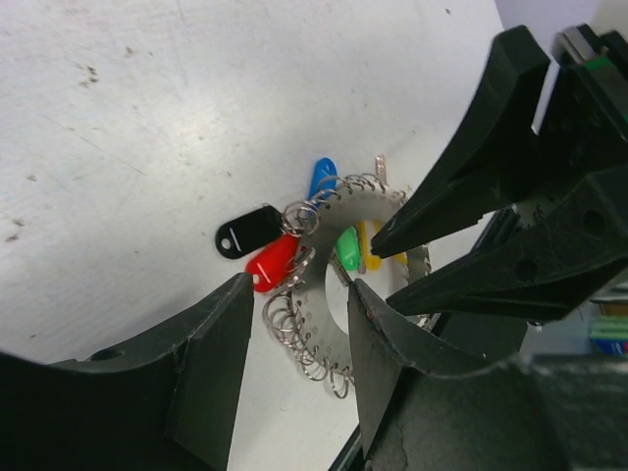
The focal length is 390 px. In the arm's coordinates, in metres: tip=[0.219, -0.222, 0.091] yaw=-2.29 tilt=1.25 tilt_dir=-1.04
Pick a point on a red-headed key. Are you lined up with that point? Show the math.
Red-headed key: at (271, 265)
Going straight down, the gripper lands at: (203, 296)
Error right in the image: about 0.040 m
Error up in the image: about 0.021 m
Image right, in the arm's axes = (cos(yaw), sin(yaw)) = (cos(-2.29), sin(-2.29)) = (-0.659, -0.752)
Image up, in the arm's axes = (-sin(yaw), cos(yaw)) = (0.752, -0.659)
Move = error right * image right + error up * image up = 0.040 * (-0.659, -0.752) + 0.021 * (0.752, -0.659) = (-0.011, -0.044) m
New position = tip + move = (0.219, -0.222) + (-0.011, -0.044) = (0.208, -0.266) m
Distance to move = sqrt((-0.011)^2 + (-0.044)^2) = 0.045 m
Lined up (within 0.02 m)? 0.045 >= 0.02, so no
